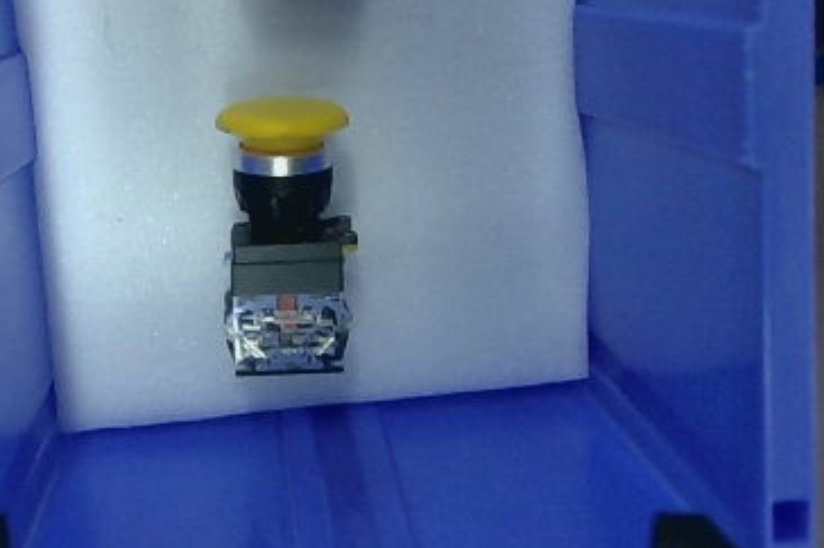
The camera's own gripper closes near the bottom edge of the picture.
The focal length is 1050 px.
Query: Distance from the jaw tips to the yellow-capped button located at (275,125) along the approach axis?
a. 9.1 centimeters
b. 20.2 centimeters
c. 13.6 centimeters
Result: c
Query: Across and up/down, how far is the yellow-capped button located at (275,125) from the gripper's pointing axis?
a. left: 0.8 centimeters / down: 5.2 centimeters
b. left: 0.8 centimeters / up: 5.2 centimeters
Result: b
